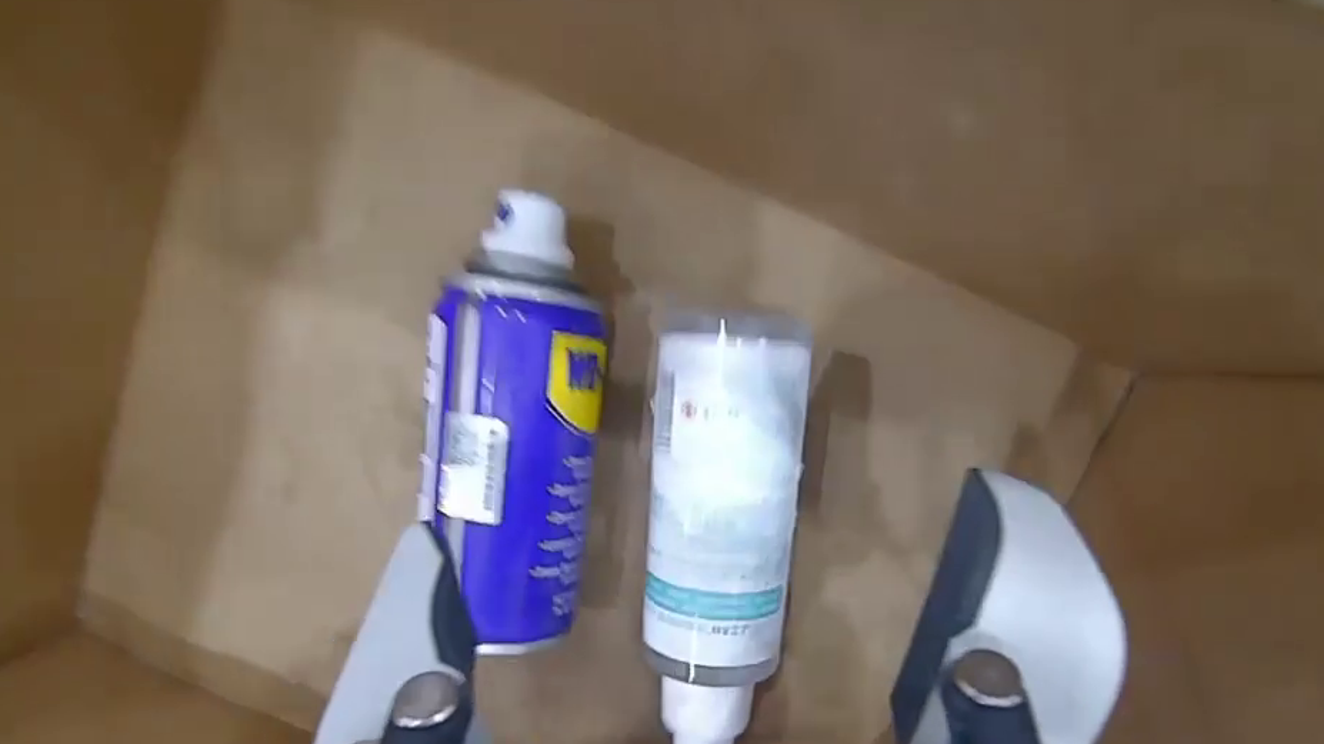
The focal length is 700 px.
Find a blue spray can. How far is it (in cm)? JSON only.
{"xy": [516, 469], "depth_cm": 17.5}
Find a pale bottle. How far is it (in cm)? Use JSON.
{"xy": [726, 500], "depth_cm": 16.9}
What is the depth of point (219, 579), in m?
0.229
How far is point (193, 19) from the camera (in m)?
0.184
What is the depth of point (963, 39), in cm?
8.3
